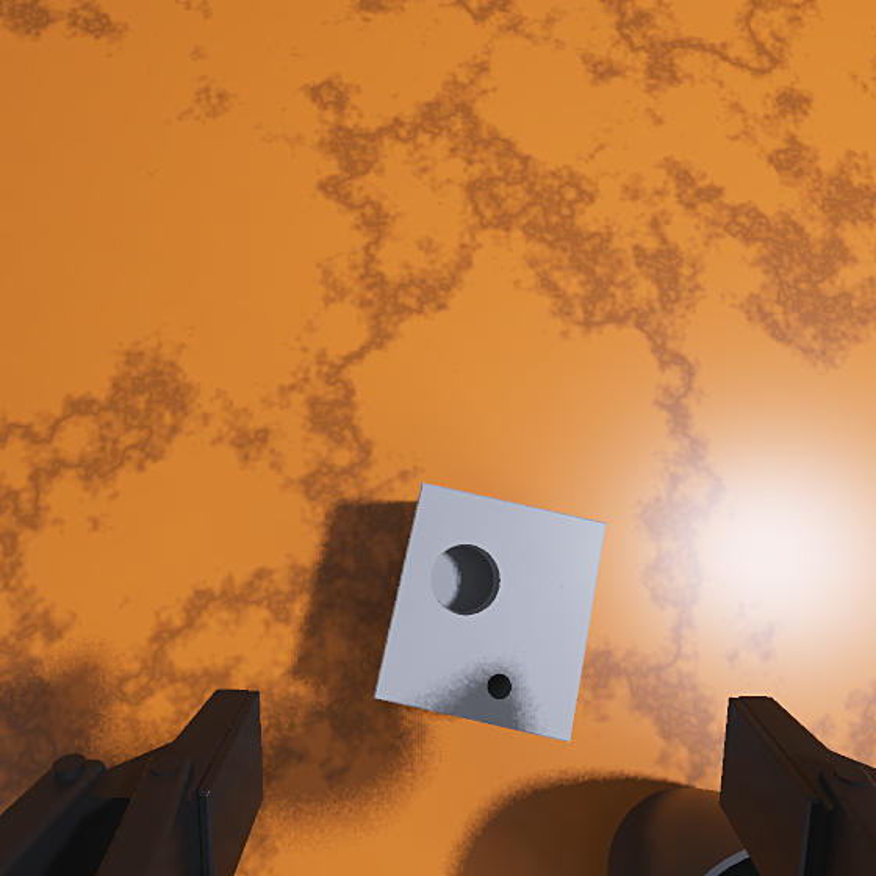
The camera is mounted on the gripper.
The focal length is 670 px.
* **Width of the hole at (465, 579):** 0.8 in
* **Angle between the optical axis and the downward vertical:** 11°
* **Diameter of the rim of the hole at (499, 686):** 0.3 in
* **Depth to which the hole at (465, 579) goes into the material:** 0.7 in
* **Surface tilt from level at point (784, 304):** 0°
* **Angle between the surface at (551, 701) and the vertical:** 90°
